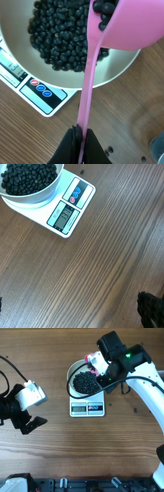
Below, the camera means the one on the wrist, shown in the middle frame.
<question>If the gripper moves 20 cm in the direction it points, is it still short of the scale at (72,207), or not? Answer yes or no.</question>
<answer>yes</answer>
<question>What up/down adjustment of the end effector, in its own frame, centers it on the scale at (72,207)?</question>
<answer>up by 0.1 cm</answer>
